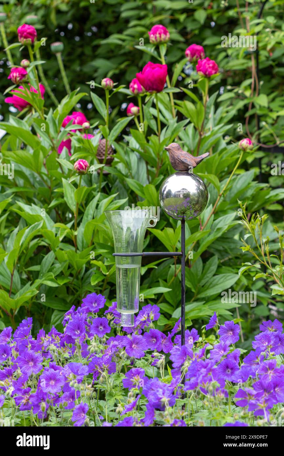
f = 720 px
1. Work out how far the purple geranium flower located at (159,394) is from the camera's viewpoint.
1.173 m
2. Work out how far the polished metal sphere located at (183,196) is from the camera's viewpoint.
1.341 m
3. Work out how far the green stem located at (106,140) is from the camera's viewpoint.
2.029 m
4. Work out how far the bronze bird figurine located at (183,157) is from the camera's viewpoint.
1.391 m
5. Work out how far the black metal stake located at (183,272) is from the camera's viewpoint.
1.396 m
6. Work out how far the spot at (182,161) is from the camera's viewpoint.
1.387 m
